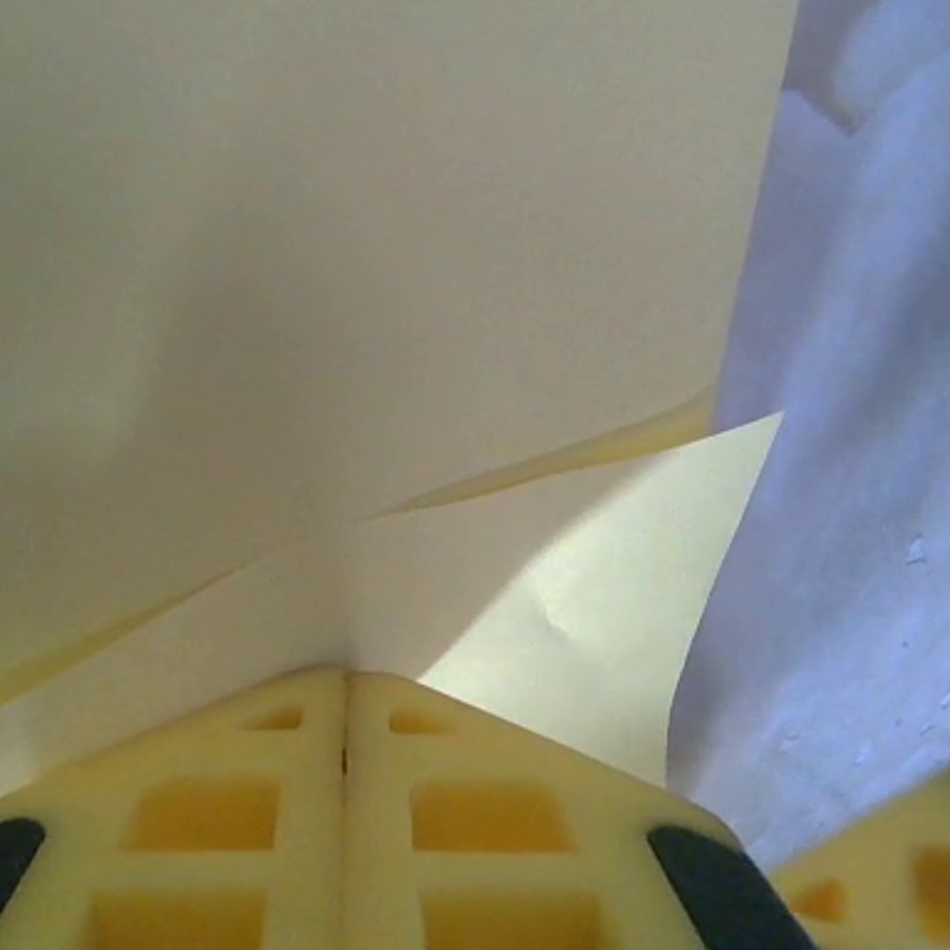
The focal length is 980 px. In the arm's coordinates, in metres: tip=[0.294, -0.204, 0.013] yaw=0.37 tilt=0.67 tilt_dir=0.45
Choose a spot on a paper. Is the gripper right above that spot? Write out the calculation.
Paper: pixel (117, 177)
Spot straight below the gripper: (334, 712)
Offset right in the image ≈ -0.017 m
Offset up in the image ≈ 0.055 m
Image right, in the arm's axes = (cos(yaw), sin(yaw)) = (cos(0.37), sin(0.37)) = (0.932, 0.362)
Image up, in the arm's axes = (-sin(yaw), cos(yaw)) = (-0.362, 0.932)
Move = offset right · image right + offset up · image up = -0.017 · (0.932, 0.362) + 0.055 · (-0.362, 0.932) = (-0.036, 0.045) m
Goal = tip + move = (0.294, -0.204) + (-0.036, 0.045) = (0.258, -0.159) m
Length of the move = √((-0.036)² + 0.045²) = 0.058 m
Lined up (within 0.02 m)? 0.058 ≥ 0.02, so no
